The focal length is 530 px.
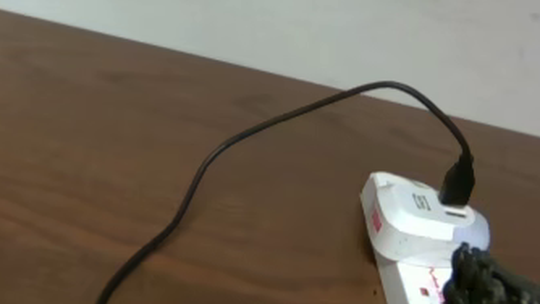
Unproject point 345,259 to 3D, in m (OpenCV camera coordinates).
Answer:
(0.048, 0.072, 0.370)

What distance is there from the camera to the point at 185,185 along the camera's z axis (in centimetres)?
39.2

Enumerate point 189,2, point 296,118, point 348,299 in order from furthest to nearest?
point 189,2 > point 296,118 > point 348,299

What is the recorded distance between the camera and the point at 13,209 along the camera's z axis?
1.057 ft

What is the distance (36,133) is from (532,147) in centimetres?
49.4

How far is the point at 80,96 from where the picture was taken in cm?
45.9

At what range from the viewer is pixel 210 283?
1.045 ft

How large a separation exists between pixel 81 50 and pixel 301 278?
1.140 feet

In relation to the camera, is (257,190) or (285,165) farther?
(285,165)

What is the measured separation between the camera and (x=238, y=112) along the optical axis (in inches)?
19.90

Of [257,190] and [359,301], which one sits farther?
[257,190]

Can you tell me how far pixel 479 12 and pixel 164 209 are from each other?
1.370 feet

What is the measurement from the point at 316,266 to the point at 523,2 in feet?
1.31

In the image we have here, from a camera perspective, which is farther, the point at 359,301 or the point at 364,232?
the point at 364,232

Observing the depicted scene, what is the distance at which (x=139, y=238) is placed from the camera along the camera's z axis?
33.3 centimetres

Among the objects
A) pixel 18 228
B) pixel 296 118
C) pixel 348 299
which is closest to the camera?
pixel 18 228

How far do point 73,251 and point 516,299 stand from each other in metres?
0.27

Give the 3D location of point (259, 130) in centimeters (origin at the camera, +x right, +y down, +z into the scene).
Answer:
(-1.1, -2.0, 48.2)

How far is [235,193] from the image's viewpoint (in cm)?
39.9

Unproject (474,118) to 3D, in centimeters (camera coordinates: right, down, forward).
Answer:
(23.3, -4.0, 66.2)

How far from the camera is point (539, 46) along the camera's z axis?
0.61m

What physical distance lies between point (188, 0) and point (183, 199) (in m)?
0.29

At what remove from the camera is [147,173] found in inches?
15.40
